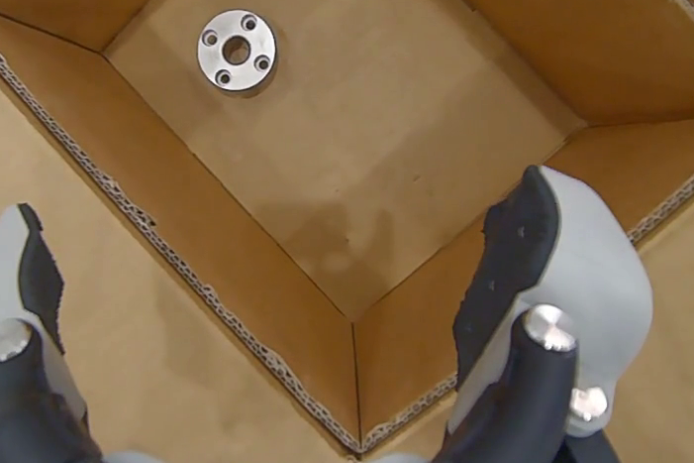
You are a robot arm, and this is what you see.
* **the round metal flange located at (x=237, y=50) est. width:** 5.7 cm.
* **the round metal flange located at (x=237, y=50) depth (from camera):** 34.4 cm.
